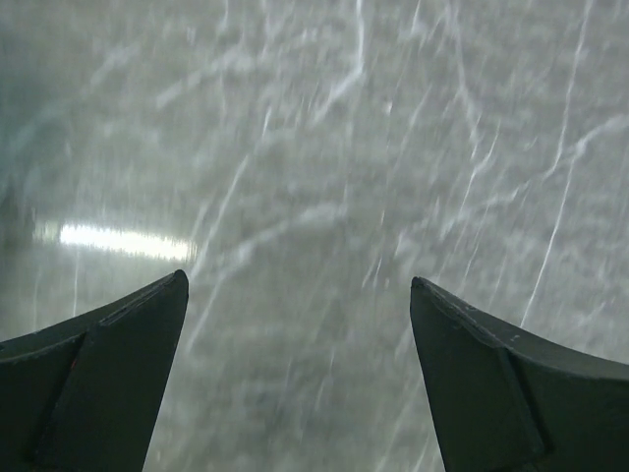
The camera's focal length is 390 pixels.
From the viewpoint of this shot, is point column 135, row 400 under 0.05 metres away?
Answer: No.
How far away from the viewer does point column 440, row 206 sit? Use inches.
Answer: About 13.7 inches.
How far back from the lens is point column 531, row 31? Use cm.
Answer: About 42.0 centimetres.
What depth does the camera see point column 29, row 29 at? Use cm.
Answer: About 27.3 centimetres.
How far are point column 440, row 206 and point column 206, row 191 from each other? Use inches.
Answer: About 8.1 inches.
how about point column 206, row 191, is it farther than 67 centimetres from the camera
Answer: No.
